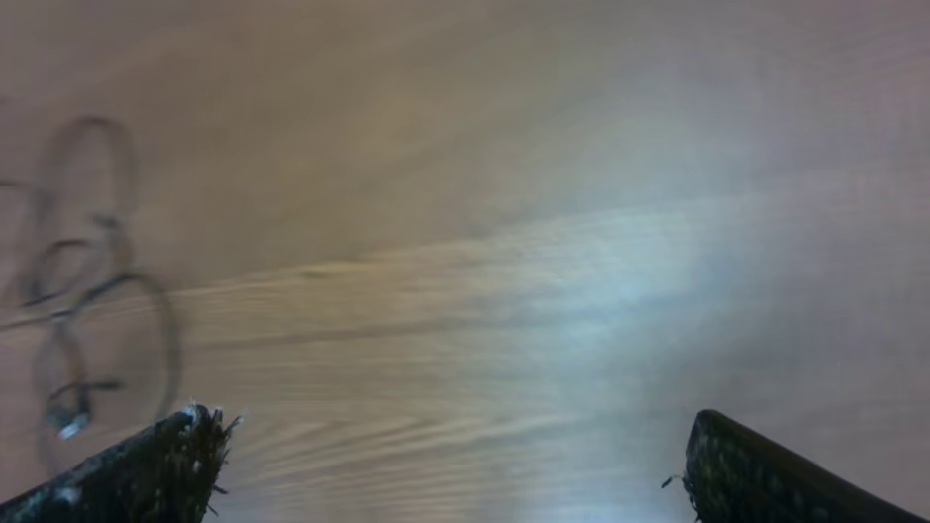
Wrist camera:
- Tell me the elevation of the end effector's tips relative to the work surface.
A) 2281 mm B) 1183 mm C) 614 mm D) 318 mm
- D)
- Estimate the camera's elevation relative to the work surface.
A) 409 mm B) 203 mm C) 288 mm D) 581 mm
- A)
